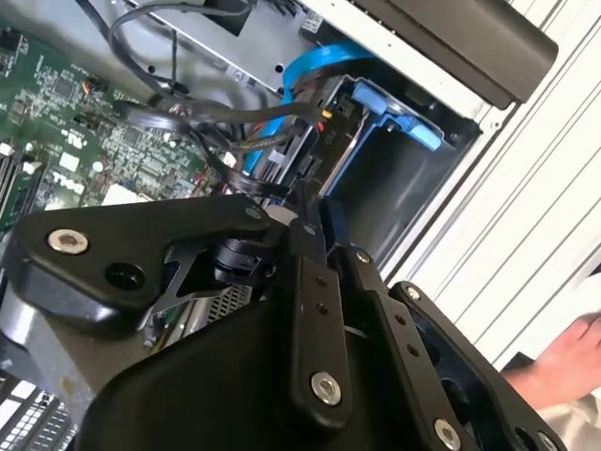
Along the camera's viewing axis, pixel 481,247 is 373 millimeters out.
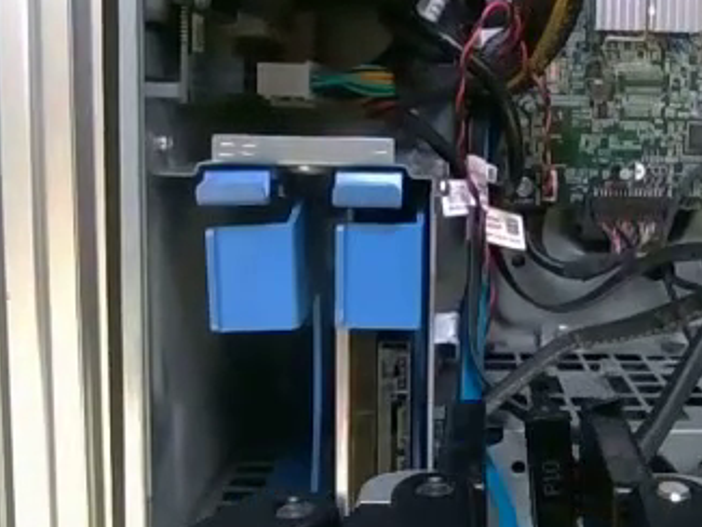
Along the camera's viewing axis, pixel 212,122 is 239 millimeters out.
